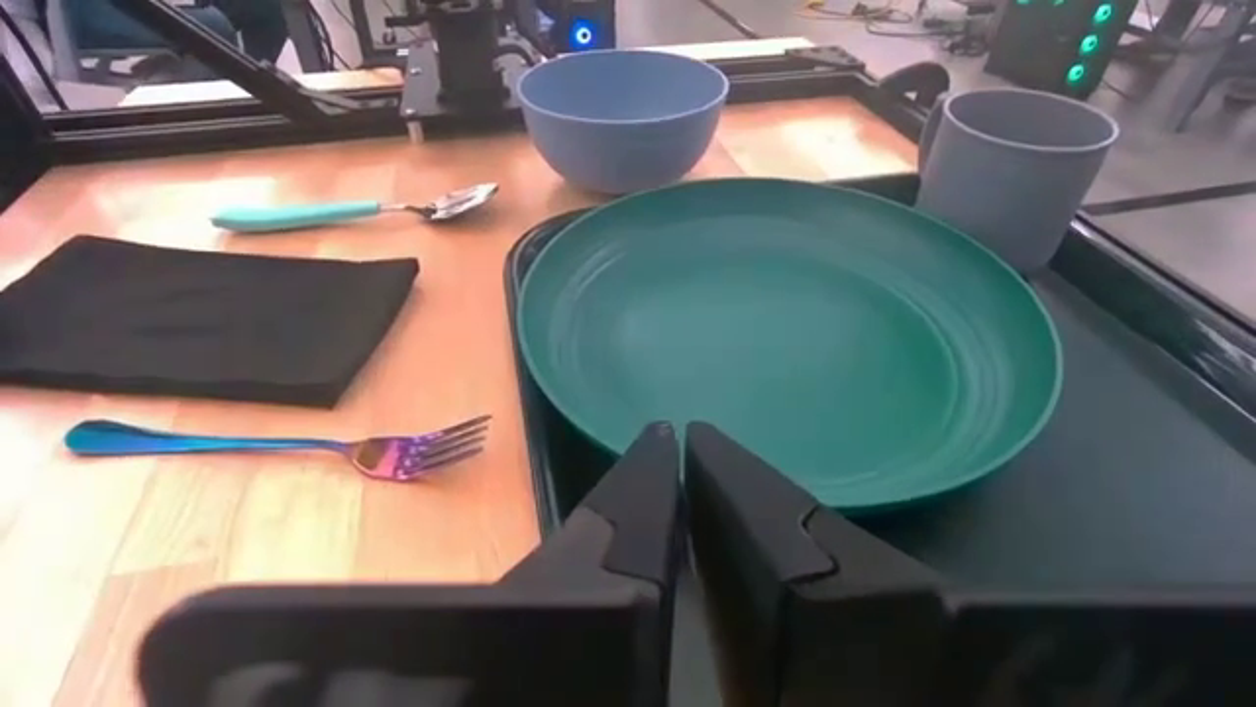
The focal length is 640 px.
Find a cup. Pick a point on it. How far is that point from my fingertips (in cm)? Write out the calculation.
Where the fingertips would meet: pixel (688, 461), depth ≈ 10.9 cm
Cup: pixel (1011, 167), depth ≈ 32.9 cm
Forward = object depth - fingertip depth = 32.9 - 10.9 = 22.0 cm
Right of the fingertips ≈ 19.0 cm
Down from the fingertips ≈ -11.4 cm
Straight-line distance = √(forward² + right² + down²) = √(22.0² + 19.0² + (-11.4)²) = 31.2 cm
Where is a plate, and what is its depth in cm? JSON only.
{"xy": [787, 336], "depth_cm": 34.3}
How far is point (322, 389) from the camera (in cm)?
30.8
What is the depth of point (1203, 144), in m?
2.516
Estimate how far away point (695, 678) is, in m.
0.211
